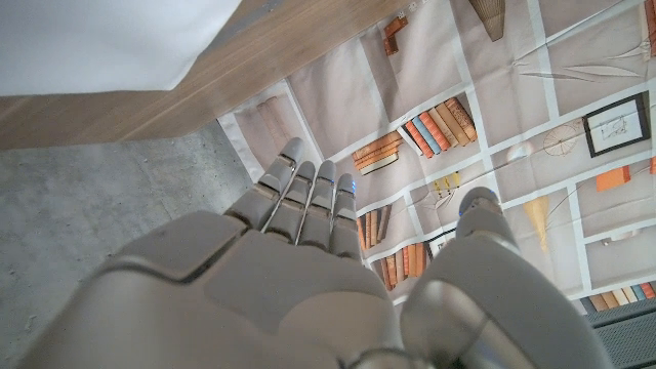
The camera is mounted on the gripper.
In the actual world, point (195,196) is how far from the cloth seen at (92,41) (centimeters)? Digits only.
42.3
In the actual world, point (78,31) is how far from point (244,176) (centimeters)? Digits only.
61.3
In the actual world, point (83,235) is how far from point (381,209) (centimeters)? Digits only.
56.7
